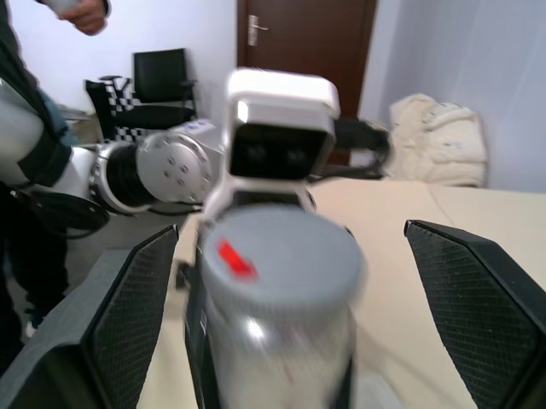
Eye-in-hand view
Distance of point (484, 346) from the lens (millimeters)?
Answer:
68 mm
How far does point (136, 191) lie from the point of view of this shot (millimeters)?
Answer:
274 mm
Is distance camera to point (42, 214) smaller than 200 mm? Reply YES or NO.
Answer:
NO
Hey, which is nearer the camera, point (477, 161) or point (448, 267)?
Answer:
Point (448, 267)
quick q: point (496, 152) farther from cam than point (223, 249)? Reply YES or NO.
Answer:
YES
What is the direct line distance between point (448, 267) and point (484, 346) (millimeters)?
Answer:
18 mm
